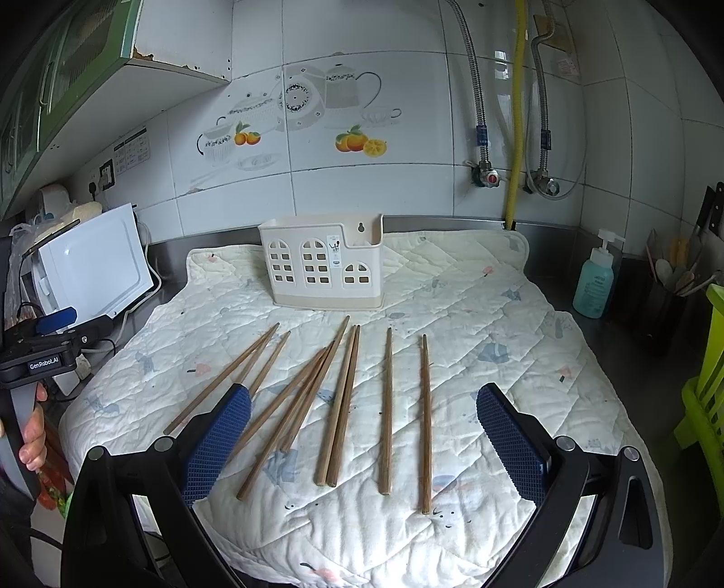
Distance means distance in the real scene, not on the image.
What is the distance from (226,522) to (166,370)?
0.848ft

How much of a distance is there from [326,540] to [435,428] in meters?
0.14

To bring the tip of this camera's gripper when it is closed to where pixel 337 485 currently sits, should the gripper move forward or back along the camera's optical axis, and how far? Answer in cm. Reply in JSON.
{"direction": "forward", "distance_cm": 7.1}

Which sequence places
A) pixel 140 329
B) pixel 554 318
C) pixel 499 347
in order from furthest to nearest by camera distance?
1. pixel 140 329
2. pixel 554 318
3. pixel 499 347

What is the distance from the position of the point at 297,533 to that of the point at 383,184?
565 millimetres

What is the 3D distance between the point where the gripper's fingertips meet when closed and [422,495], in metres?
0.14

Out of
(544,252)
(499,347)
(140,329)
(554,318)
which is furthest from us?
(544,252)

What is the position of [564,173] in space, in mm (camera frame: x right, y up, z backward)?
(450, 297, -438)

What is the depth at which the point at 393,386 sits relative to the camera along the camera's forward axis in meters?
0.30

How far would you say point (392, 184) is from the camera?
0.52 meters

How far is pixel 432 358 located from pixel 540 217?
17.22 inches

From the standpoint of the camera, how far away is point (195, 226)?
0.60 metres

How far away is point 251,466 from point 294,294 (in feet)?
0.98

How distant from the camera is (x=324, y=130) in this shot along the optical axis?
47.3cm

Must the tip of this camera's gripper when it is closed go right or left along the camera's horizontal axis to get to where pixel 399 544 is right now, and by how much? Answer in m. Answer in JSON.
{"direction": "right", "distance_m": 0.028}

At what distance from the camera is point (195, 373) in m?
0.33

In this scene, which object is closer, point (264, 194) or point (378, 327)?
point (378, 327)

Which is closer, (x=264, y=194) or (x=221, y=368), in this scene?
(x=221, y=368)

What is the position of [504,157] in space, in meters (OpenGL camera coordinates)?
(0.293, 0.307, -0.454)

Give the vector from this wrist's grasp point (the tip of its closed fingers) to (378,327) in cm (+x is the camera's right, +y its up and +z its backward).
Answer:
(2.4, 0.8, -27.3)

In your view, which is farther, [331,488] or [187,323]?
[187,323]

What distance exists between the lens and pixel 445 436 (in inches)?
9.23

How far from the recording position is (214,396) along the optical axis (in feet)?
0.96

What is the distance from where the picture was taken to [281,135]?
0.48 metres

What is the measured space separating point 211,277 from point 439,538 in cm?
66.8

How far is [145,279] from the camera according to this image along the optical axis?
0.58 metres

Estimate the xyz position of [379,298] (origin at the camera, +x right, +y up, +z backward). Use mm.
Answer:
(29, 15, -443)
